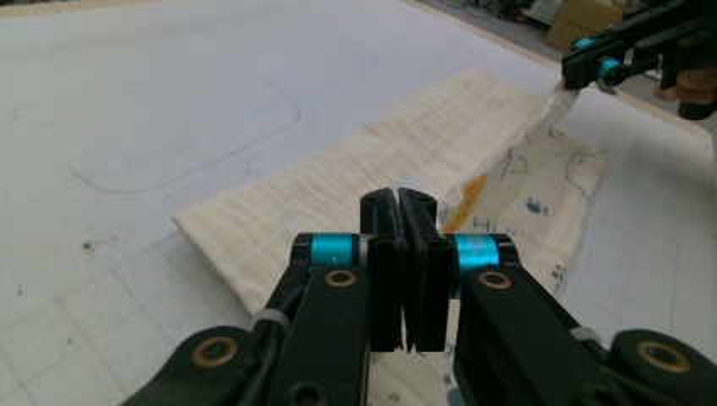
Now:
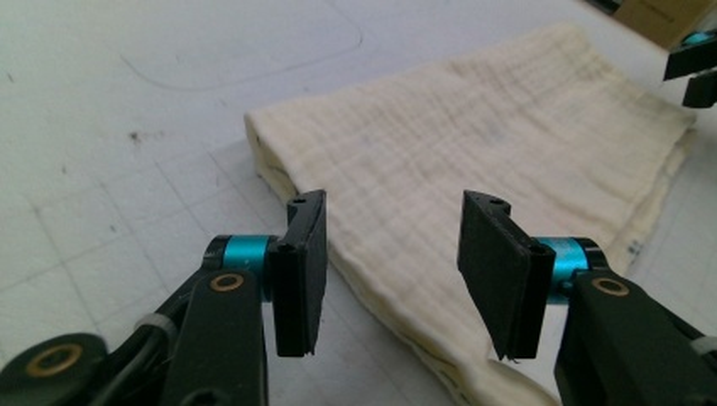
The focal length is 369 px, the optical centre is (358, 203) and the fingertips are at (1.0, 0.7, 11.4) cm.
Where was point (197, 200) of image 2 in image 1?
[151, 298]
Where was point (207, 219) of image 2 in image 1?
[161, 315]
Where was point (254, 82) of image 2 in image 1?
[199, 172]
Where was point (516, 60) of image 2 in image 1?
[425, 109]
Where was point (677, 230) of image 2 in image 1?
[600, 247]
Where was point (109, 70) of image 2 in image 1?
[60, 184]
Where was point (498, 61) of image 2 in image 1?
[407, 115]
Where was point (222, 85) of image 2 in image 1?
[169, 181]
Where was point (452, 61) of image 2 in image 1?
[366, 125]
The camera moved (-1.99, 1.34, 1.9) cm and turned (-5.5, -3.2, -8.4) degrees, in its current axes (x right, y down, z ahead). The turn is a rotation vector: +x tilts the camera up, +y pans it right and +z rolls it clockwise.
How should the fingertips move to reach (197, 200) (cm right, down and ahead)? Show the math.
Same point in image 1: (151, 298)
Lens distortion: small
With the camera's turn undone = (151, 298) rotated by (5.5, 3.2, 8.4) degrees = (172, 231)
Parallax in y = 231 - 200 = 31 px
Pixels from centre = 231 - 203 = 28 px
Depth = (focal length * move down - pixels from centre * move ahead) / parallax = (369 * 1.34 - 28 * 1.9) / 31 = (494.46 - 53.2) / 31 = 441.26 / 31 = 14.2 cm
Right of the camera = (x - centre x) * depth / focal length = (197 - 358) * 14.2 / 369 = -6.2 cm
Down from the camera = (y - centre y) * depth / focal length = (200 - 203) * 14.2 / 369 = -0.1 cm
Offset = (right, down, depth) - fingertips = (-6.2, -0.1, 14.2) - (1.0, 0.7, 11.4) = (-7.2, -0.8, 2.8) cm
Between the fingers? no
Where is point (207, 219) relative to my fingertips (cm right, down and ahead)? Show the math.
Same point in image 1: (161, 315)
Lens distortion: small
With the camera's turn undone = (161, 315) rotated by (5.5, 3.2, 8.4) degrees = (179, 248)
Parallax in y = 248 - 219 = 29 px
Pixels from centre = 248 - 203 = 45 px
Depth = (focal length * move down - pixels from centre * move ahead) / parallax = (369 * 1.34 - 45 * 1.9) / 29 = (494.46 - 85.5) / 29 = 408.96 / 29 = 14.1 cm
Right of the camera = (x - centre x) * depth / focal length = (207 - 358) * 14.1 / 369 = -5.8 cm
Down from the camera = (y - centre y) * depth / focal length = (219 - 203) * 14.1 / 369 = 0.6 cm
Offset = (right, down, depth) - fingertips = (-5.8, 0.6, 14.1) - (1.0, 0.7, 11.4) = (-6.8, -0.1, 2.7) cm
Between the fingers? no
